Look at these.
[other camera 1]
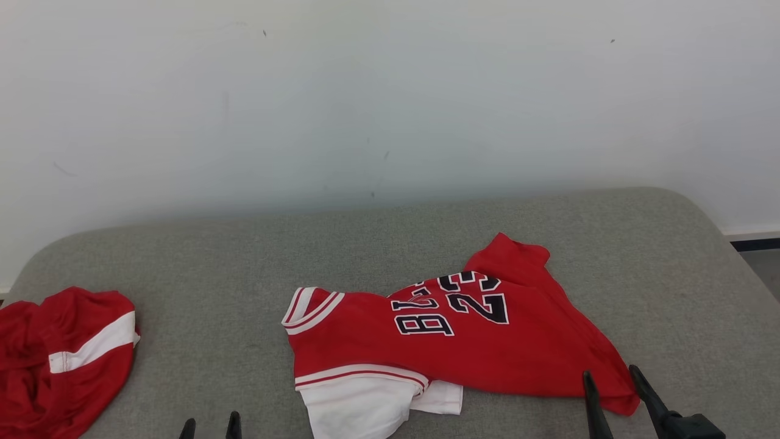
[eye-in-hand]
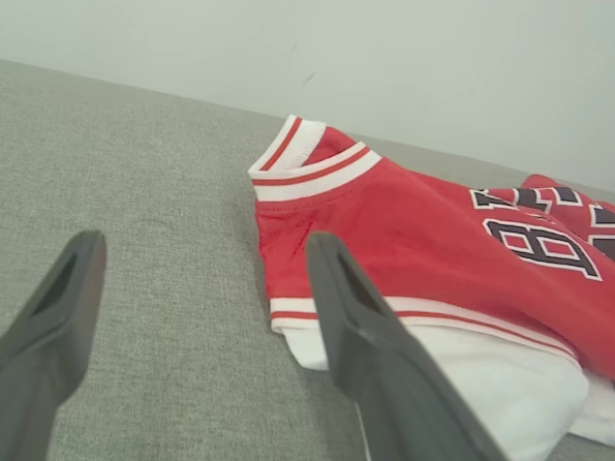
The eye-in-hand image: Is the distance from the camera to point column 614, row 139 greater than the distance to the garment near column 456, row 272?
Yes.
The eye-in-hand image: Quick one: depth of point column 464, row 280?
Around 27.7 centimetres.
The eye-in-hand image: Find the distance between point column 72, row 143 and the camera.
Around 31.4 centimetres.
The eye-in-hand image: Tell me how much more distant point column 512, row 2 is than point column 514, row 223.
Around 40.3 centimetres.
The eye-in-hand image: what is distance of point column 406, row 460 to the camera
Around 6.9 centimetres.
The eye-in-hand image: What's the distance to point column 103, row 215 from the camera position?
Around 26.5 centimetres.
